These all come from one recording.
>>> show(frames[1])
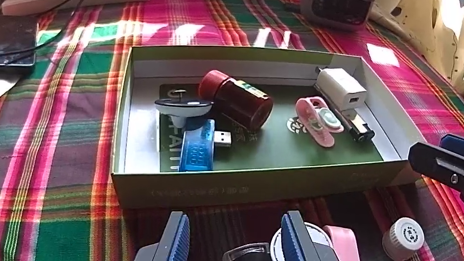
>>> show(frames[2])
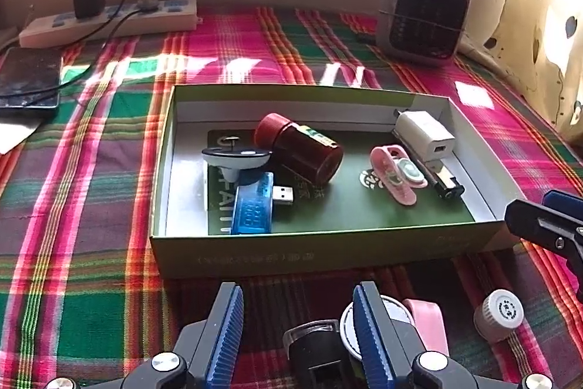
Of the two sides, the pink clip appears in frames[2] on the right.
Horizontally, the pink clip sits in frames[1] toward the right.
